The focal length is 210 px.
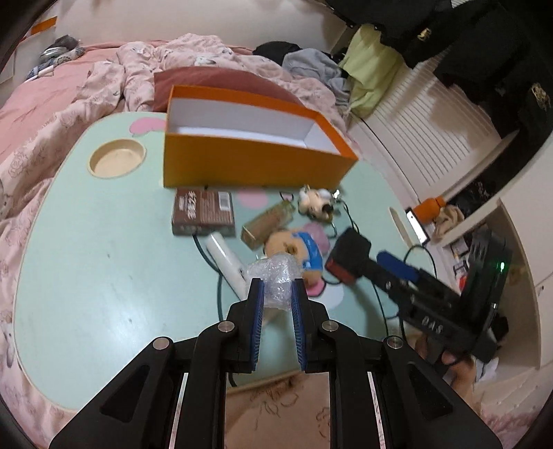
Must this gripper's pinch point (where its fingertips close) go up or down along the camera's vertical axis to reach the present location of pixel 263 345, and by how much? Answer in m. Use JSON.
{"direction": "down", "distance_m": 0.058}

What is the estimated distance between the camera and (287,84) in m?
0.732

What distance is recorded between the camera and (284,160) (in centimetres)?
23.3

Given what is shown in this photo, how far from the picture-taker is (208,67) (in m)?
0.325

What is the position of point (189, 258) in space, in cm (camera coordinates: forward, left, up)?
(17.2, 7.3, -2.3)

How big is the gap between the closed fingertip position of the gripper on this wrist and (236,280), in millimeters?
45

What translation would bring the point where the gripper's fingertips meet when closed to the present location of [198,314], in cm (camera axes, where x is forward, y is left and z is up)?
(1.9, 5.9, -3.0)

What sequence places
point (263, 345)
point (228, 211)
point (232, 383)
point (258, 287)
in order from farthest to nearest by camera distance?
1. point (228, 211)
2. point (263, 345)
3. point (232, 383)
4. point (258, 287)

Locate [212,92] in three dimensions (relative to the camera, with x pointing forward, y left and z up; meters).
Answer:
(0.238, 0.086, 0.191)

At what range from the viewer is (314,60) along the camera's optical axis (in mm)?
853

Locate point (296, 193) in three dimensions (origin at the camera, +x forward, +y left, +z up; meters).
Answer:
(0.279, -0.029, 0.050)

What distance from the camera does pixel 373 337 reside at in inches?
7.76

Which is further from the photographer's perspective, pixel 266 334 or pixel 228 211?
pixel 228 211

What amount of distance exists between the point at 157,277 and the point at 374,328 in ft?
0.747

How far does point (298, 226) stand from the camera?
24.5 centimetres

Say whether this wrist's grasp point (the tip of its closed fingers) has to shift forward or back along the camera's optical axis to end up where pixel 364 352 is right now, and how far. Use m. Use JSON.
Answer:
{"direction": "back", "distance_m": 0.067}

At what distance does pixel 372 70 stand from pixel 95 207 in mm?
1081

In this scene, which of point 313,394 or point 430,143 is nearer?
point 313,394

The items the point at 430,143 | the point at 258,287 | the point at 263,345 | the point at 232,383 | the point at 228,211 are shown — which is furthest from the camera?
the point at 430,143

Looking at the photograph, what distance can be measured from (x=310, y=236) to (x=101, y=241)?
19.8 cm

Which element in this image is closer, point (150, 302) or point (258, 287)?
point (258, 287)

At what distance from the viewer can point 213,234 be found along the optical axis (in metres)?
0.174

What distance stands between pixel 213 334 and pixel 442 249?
0.837m

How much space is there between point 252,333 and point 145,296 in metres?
0.113

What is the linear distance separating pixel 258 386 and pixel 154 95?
544mm

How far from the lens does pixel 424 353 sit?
15.5 centimetres

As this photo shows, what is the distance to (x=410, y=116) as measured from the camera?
2.205 feet
